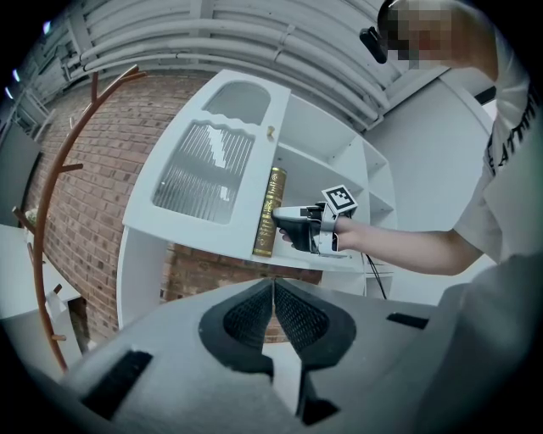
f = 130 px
pixel <349, 221> depth:
25.4 centimetres
pixel <296, 304> depth:
7.8 centimetres
pixel <268, 195> depth:
29.4 centimetres
